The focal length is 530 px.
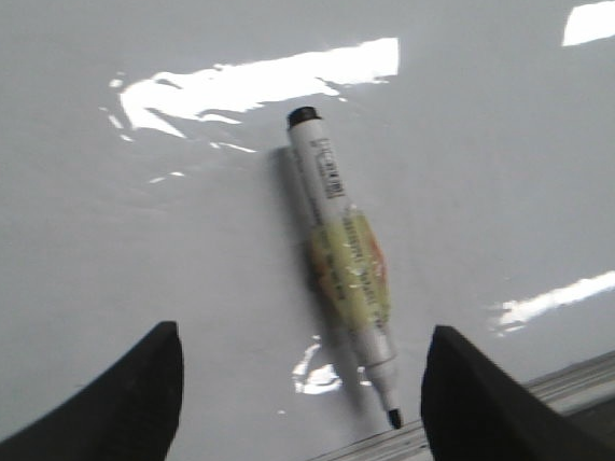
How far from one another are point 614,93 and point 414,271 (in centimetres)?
15.9

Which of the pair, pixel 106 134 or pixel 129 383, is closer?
pixel 129 383

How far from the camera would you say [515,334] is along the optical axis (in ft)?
0.813

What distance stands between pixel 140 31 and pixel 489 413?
0.206 metres

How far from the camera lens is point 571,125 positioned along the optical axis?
278 mm

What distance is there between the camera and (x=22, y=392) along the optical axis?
0.193 meters

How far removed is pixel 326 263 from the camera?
0.683ft

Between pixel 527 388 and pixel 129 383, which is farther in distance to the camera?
pixel 527 388

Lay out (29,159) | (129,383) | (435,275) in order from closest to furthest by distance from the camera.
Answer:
(129,383)
(29,159)
(435,275)

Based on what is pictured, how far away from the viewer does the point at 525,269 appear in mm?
255

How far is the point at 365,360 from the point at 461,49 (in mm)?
164

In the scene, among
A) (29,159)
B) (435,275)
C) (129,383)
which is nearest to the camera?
(129,383)

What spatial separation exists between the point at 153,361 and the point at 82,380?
0.402 feet

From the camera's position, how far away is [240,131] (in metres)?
0.229

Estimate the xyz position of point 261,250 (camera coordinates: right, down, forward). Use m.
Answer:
(-0.019, 0.008, 0.223)

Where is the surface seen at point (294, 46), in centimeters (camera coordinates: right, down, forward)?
(-0.6, -8.5, 24.2)

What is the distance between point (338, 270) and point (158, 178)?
82mm

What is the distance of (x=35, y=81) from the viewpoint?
0.690 ft

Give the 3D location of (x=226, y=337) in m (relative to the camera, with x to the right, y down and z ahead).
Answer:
(-0.032, 0.043, 0.214)

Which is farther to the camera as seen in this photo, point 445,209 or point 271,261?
point 445,209

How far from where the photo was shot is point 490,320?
24.6 cm

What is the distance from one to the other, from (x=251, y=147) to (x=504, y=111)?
0.132 metres

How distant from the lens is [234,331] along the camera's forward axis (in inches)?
8.46
